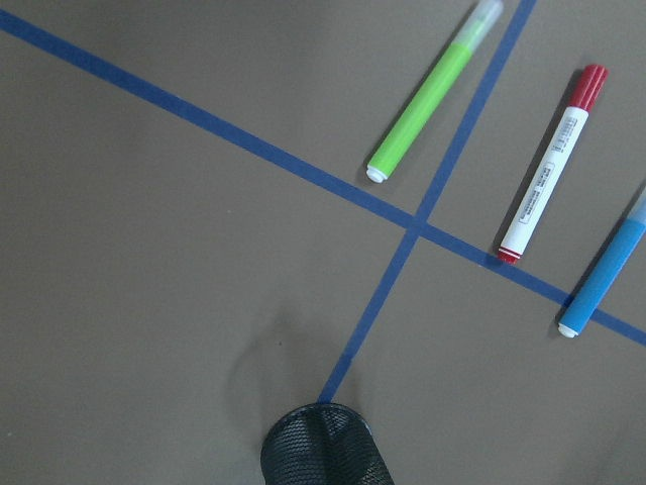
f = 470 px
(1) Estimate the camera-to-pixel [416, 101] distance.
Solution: 295 millimeters
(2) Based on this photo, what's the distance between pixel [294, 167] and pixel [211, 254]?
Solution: 76 millimeters
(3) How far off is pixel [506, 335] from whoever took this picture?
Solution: 351 millimeters
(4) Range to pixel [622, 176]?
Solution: 343 millimeters
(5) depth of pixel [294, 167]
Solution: 295 millimeters
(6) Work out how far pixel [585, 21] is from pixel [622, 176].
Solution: 112 millimeters
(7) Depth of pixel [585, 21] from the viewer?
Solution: 314 millimeters
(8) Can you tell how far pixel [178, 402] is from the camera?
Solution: 312 millimeters
